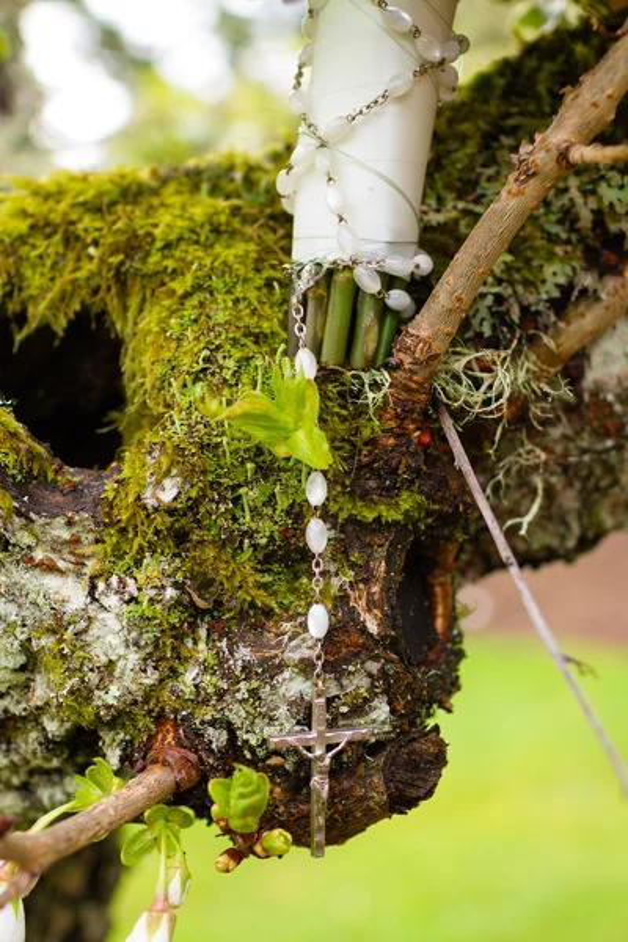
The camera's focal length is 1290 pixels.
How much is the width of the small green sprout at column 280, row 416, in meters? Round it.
0.02 meters
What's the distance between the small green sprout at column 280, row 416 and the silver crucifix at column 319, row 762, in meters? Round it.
0.09 meters
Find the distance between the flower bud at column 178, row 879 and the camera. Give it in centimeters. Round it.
32 centimeters
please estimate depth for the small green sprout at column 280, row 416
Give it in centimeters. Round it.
32 centimeters
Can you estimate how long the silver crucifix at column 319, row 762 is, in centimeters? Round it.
4 centimeters
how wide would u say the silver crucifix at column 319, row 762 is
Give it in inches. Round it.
1 inch
